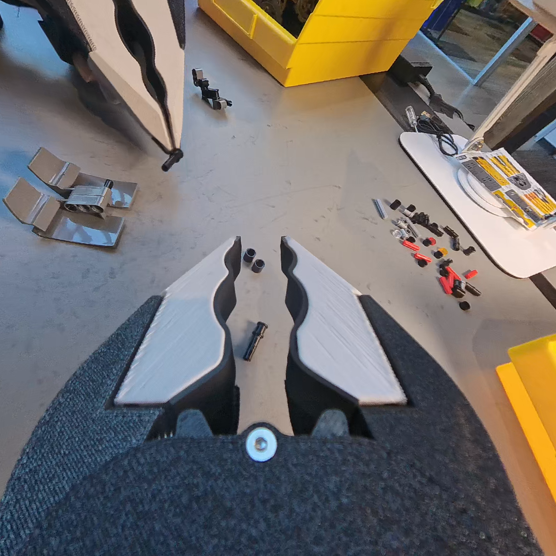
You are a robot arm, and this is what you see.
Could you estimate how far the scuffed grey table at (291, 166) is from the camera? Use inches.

roughly 10.4 inches

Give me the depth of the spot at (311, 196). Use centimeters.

roughly 25.4 centimeters

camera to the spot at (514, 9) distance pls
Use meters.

roughly 4.173 meters

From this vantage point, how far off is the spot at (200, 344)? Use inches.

roughly 3.0 inches

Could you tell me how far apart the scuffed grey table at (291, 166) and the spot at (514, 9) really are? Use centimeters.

roughly 662.6 centimeters

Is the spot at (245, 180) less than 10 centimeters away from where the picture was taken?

no

